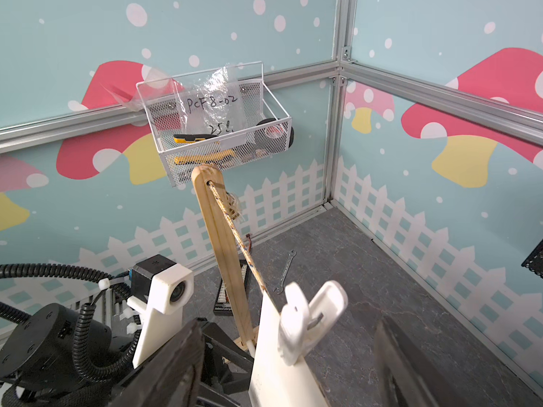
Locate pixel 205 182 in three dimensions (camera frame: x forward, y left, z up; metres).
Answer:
(0.233, 0.061, 0.019)

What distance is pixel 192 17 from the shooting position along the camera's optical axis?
1.519ft

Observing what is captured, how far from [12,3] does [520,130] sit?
0.757 meters

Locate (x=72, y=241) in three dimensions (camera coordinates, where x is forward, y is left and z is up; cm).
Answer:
(57.3, 44.0, -7.9)

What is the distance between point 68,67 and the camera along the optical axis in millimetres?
422

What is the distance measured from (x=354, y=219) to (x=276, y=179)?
296 millimetres

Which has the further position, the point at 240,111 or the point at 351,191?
the point at 351,191

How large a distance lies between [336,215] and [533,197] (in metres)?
0.484

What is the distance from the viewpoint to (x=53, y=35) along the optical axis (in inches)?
15.59

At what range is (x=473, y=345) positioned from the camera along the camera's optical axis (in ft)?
1.668

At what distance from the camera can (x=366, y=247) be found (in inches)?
28.14

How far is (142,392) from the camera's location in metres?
0.070

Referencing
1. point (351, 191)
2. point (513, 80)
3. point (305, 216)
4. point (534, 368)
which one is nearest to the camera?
point (513, 80)

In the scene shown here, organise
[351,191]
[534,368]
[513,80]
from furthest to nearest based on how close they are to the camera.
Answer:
[351,191], [534,368], [513,80]

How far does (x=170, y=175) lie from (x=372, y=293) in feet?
1.746

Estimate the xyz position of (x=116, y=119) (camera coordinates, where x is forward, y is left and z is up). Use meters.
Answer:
(0.472, 0.287, 0.146)

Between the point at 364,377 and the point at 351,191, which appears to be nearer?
the point at 364,377

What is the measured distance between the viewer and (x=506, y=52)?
359 mm

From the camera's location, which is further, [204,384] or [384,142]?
[384,142]

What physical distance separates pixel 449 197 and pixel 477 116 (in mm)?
178

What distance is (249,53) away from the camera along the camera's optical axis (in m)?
0.540

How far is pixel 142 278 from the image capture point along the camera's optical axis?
0.230m

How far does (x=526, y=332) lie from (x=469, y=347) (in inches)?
4.16
